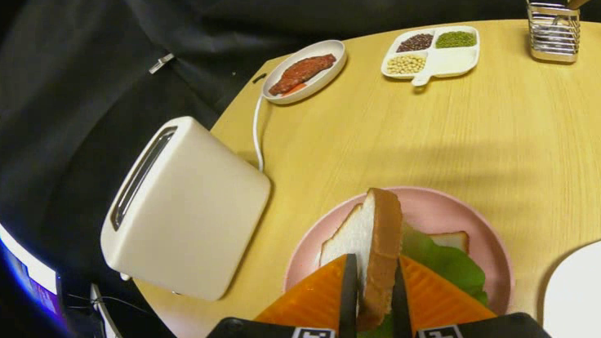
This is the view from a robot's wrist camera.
What is the distance between the spot at x=175, y=213 and the tabletop near x=563, y=135, measured point to point? No need to be exact.
419 mm
From where the camera is, is the pink plate near x=482, y=232 the more distant one compared to the spot at x=307, y=77? True or false?
false
Camera distance of the toaster near x=187, y=211? No need to be exact.
272 mm
Estimate the camera's range to the tabletop near x=563, y=135. No need to be exact.
172 mm
Okay, the spot at x=495, y=148 versus the spot at x=197, y=65: which one's closer to the camera?
the spot at x=495, y=148
what is distance of the spot at x=410, y=176 to the camera
No need to be exact.
265 mm
Along the viewing direction, how far away is the spot at x=566, y=35? No need to be exact.
170 mm
Say the depth of the spot at x=197, y=235. No need to be exact.
281 mm
